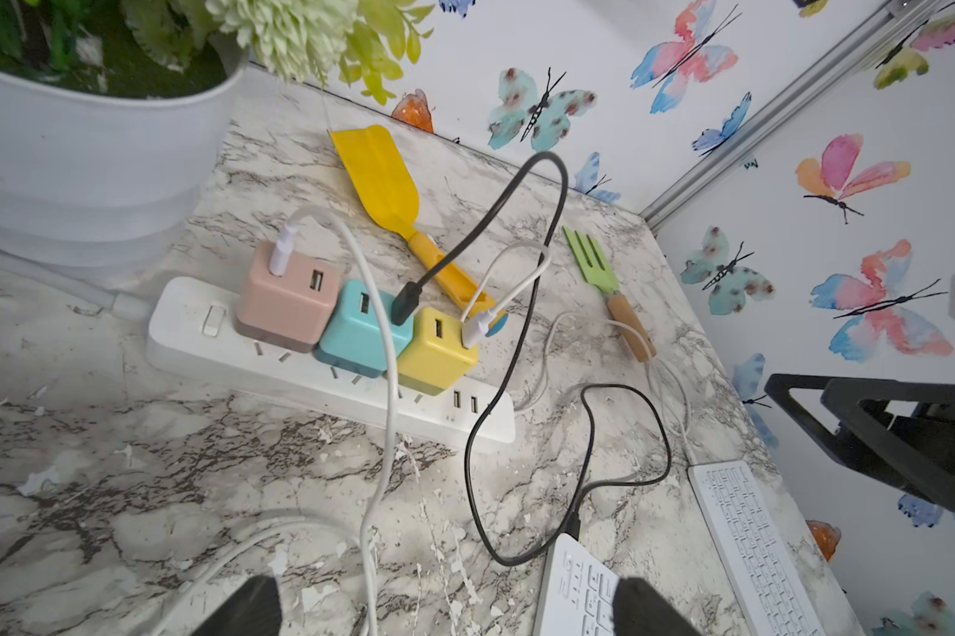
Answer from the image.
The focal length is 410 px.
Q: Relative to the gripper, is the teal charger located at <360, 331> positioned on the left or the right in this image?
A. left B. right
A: A. left
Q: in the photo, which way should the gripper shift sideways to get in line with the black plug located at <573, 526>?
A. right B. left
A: A. right
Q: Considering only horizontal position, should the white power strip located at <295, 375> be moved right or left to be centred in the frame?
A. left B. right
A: B. right
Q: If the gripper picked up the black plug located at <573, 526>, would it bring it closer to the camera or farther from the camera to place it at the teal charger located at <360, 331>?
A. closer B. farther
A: A. closer
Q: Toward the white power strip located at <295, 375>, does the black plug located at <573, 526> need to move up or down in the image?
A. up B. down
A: A. up
